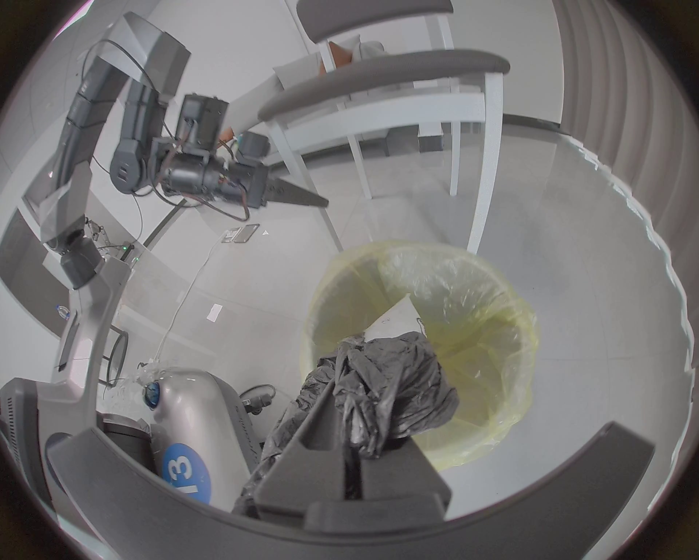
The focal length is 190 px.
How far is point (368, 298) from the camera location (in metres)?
0.257

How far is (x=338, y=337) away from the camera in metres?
0.229

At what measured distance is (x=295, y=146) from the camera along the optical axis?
28.3 cm

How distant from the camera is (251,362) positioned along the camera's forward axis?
47.5cm

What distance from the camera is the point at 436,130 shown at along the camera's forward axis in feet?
2.557

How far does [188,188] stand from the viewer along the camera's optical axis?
17.1 centimetres

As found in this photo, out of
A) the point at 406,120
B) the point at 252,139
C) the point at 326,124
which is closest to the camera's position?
the point at 252,139

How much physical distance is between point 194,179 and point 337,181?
2.953 ft

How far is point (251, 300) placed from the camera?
62.1 centimetres

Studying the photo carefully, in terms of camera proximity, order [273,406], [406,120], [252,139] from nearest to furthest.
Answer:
[252,139], [406,120], [273,406]

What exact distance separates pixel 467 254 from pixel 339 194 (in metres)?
0.789

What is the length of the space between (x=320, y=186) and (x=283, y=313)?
762 mm

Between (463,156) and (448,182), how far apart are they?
313mm

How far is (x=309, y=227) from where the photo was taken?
0.761 metres

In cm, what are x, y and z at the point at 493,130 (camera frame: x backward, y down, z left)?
(-17.3, -20.6, -19.9)

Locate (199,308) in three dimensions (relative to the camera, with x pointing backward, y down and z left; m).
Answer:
(-0.704, 0.125, 0.666)

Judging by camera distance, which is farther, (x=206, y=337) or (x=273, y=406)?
(x=206, y=337)

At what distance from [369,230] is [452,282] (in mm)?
466

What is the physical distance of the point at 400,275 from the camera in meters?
0.244

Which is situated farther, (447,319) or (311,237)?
(311,237)

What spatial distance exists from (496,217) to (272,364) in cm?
80.7

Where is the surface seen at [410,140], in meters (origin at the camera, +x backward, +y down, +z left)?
(-1.058, -0.946, -0.418)

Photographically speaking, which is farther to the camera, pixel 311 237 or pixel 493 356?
pixel 311 237
